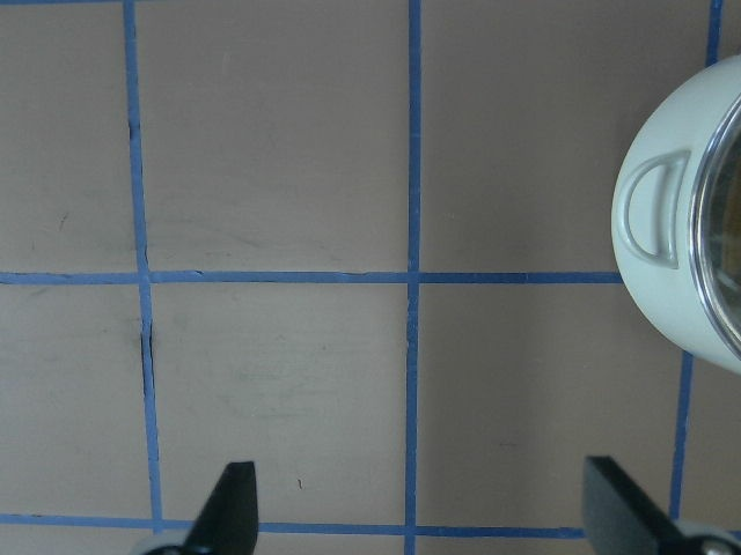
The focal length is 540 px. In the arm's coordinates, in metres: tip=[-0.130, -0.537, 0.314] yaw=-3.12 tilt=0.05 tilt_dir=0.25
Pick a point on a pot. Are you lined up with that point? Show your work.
Pot: at (677, 191)
Going straight down, the gripper lands at: (405, 303)
Gap right in the picture ≈ 0.166 m
Gap up in the picture ≈ 0.089 m
Picture right, in the arm's axes = (cos(yaw), sin(yaw)) = (cos(-3.12), sin(-3.12)) = (-1.000, -0.022)
Picture up, in the arm's axes = (-sin(yaw), cos(yaw)) = (0.022, -1.000)
Move = gap right × picture right + gap up × picture up = 0.166 × (-1.000, -0.022) + 0.089 × (0.022, -1.000) = (-0.164, -0.093) m
Goal = tip + move = (-0.130, -0.537) + (-0.164, -0.093) = (-0.294, -0.630) m
Distance to move = √((-0.164)² + (-0.093)²) = 0.189 m
Lined up (within 0.02 m)? 0.189 ≥ 0.02, so no
